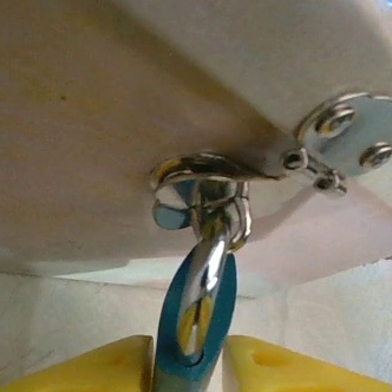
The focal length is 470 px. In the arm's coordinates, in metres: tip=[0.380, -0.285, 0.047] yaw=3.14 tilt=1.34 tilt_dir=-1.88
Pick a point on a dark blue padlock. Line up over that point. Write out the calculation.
Dark blue padlock: pixel (189, 372)
Where the gripper would land: (94, 388)
Error right in the picture ≈ -0.014 m (as if seen from straight overhead; perspective puts the point's pixel right of the landing spot)
Error up in the picture ≈ -0.009 m (as if seen from straight overhead; perspective puts the point's pixel above the landing spot)
Picture right, in the arm's axes = (cos(yaw), sin(yaw)) = (cos(3.14), sin(3.14)) = (-1.000, 0.002)
Picture up, in the arm's axes = (-sin(yaw), cos(yaw)) = (-0.002, -1.000)
Move = error right * picture right + error up * picture up = -0.014 * (-1.000, 0.002) + (-0.009) * (-0.002, -1.000) = (0.014, 0.009) m
Target = tip + move = (0.380, -0.285) + (0.014, 0.009) = (0.394, -0.276) m
Length of the move = sqrt(0.014^2 + 0.009^2) = 0.017 m
Lined up already (within 0.02 m)? 0.017 < 0.02, so yes
